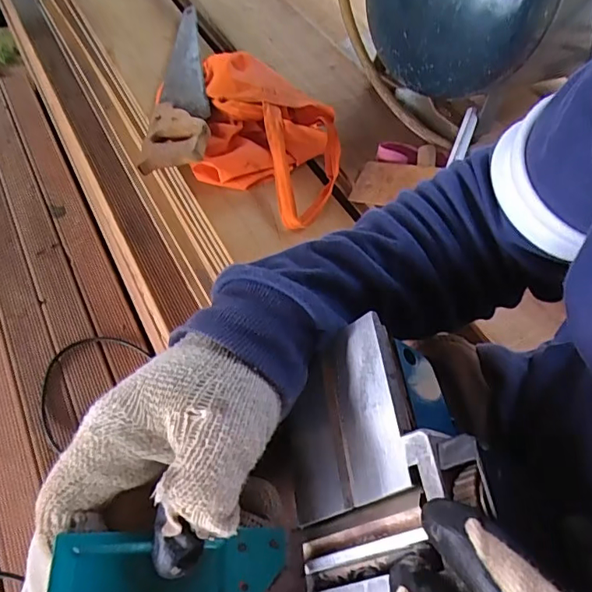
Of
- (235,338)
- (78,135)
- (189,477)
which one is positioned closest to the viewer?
(189,477)

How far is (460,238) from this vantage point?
316mm

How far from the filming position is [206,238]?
70.3 cm

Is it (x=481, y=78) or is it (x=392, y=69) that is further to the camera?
(x=392, y=69)

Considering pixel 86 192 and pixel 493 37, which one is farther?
pixel 86 192

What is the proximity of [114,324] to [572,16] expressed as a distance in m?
0.86

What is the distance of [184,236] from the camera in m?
0.77

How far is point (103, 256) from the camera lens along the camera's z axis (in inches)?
39.74

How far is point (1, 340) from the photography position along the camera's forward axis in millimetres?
878

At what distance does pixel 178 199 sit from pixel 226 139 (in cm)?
12.0

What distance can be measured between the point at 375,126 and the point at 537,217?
661mm

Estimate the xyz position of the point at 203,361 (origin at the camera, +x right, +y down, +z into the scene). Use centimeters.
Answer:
(-4.3, 3.1, 23.2)

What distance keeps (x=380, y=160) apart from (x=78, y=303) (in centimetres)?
61.0

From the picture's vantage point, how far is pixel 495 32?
24.98 inches

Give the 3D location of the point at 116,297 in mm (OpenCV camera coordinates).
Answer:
(-342, 2, 943)

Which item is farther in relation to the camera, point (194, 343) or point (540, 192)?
point (540, 192)

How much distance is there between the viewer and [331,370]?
0.27 metres

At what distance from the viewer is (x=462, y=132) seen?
72.8cm

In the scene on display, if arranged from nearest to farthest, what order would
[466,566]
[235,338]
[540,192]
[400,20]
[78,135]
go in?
1. [466,566]
2. [235,338]
3. [540,192]
4. [400,20]
5. [78,135]

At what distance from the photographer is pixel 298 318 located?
26.2 cm

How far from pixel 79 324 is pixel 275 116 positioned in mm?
512

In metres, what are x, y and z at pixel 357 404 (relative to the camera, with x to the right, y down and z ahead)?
(0.030, 0.053, 0.243)

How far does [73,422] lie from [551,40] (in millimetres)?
905
